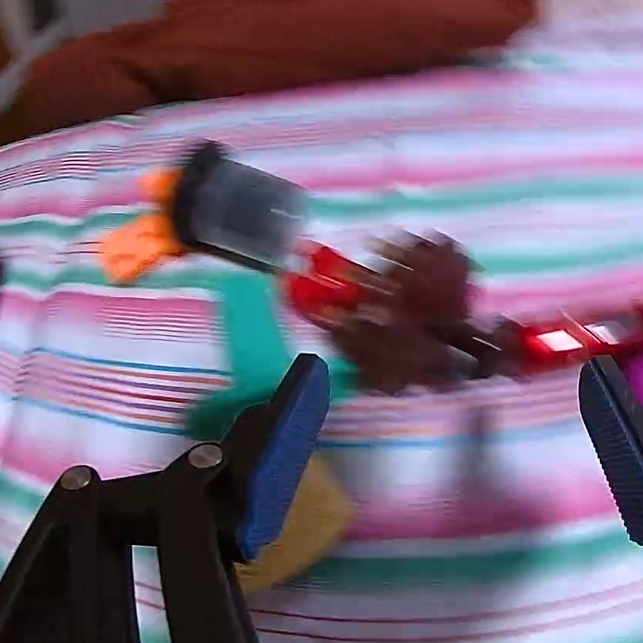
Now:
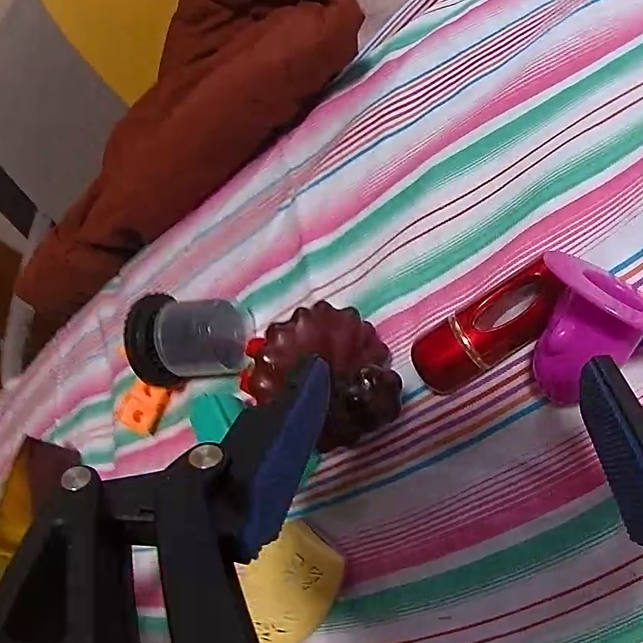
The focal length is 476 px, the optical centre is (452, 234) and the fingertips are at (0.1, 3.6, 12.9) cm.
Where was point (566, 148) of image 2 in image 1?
out of view
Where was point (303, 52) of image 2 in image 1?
[471, 20]
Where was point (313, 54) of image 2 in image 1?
[477, 27]
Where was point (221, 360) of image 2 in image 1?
[267, 247]
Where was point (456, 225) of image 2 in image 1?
[561, 237]
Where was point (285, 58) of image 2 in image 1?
[452, 16]
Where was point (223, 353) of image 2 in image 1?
[271, 242]
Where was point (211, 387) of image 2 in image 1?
[228, 272]
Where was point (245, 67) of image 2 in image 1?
[408, 2]
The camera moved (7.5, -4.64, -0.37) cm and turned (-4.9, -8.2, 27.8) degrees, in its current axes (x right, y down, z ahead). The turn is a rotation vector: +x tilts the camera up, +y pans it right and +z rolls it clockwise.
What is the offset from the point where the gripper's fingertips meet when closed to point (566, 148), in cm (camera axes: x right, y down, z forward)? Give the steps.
In image 1: out of view, so can't triangulate
Estimated depth ≈ 22.0 cm
Right of the camera ≈ 5.4 cm
Down from the camera ≈ -4.1 cm
Offset = (right, down, depth) − fingertips = (5.4, -4.1, 22.0) − (0.1, 3.6, 12.9) = (5.3, -7.7, 9.1) cm
Between the fingers? no
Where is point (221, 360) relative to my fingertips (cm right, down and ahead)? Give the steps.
In image 1: (267, 247)
Lens distortion: too large to triangulate
Estimated depth ≈ 22.5 cm
Right of the camera ≈ -12.3 cm
Down from the camera ≈ 6.6 cm
Offset = (right, down, depth) − fingertips = (-12.3, 6.6, 22.5) − (0.1, 3.6, 12.9) = (-12.4, 3.0, 9.6) cm
Between the fingers? no
